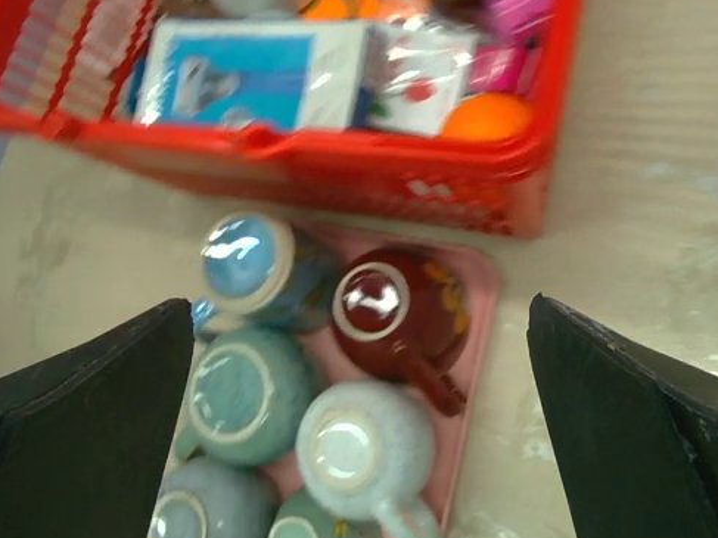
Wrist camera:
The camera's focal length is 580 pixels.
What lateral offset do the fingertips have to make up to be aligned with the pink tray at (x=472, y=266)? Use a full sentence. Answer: The off-center distance of the pink tray at (x=472, y=266) from the gripper centerline is 9.0 centimeters right.
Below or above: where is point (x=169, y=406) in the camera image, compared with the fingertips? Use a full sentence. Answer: In the camera image, point (x=169, y=406) is below the fingertips.
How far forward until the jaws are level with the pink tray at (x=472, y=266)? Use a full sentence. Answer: Along the gripper's pointing direction, the pink tray at (x=472, y=266) lies ahead of the fingertips by 20.6 centimeters.
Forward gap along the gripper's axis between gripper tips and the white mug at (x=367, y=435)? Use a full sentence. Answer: Along where the gripper points, the separation between its tips and the white mug at (x=367, y=435) is 6.3 centimeters.
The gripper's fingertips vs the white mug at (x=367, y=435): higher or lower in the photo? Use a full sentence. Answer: The gripper's fingertips are higher in the photo.
